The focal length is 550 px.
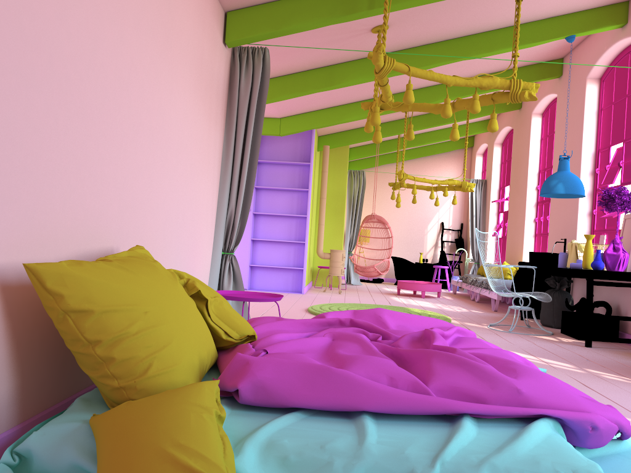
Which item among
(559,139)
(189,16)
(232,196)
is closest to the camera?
(189,16)

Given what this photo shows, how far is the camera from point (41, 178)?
2.18 m

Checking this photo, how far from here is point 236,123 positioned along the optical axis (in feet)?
17.1

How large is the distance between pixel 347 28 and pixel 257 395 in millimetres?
4748

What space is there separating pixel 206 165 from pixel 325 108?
4.68 m

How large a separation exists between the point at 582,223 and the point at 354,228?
6.11m

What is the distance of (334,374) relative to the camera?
6.99 feet

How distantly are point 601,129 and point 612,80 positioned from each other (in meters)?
0.67

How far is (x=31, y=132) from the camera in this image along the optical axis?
2095 mm

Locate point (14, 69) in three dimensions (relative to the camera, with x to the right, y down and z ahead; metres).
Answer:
(-1.08, -0.62, 1.97)

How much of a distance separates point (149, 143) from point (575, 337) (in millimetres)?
5284

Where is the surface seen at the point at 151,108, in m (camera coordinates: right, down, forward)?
(-0.99, -0.81, 3.31)

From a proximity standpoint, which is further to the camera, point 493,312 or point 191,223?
point 493,312

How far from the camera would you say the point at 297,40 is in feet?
19.3

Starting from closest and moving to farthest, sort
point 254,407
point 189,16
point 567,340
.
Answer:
1. point 254,407
2. point 189,16
3. point 567,340

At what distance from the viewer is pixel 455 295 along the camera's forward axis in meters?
11.7

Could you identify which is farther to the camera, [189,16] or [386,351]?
[189,16]

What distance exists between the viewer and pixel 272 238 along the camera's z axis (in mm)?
9992

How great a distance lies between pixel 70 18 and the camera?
232 centimetres

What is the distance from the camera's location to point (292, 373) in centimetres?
213

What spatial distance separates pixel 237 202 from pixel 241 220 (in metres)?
0.19

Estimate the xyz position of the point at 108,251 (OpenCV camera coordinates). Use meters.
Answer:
(-1.08, 0.05, 2.84)

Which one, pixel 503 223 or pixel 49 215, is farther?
pixel 503 223
